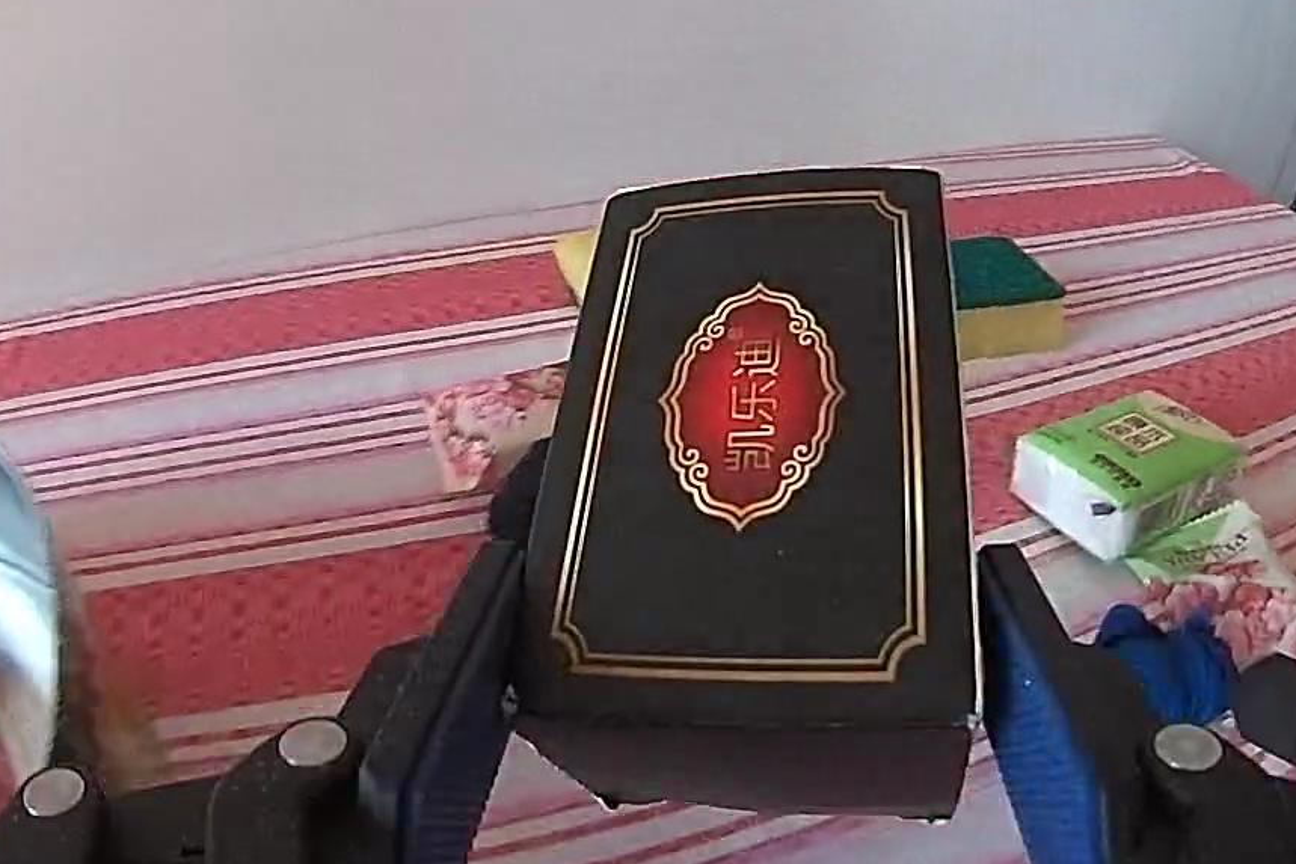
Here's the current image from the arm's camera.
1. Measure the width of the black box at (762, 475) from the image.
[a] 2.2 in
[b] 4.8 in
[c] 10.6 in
[a] 2.2 in
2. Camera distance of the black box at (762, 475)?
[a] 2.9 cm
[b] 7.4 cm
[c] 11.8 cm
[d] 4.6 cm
[c] 11.8 cm
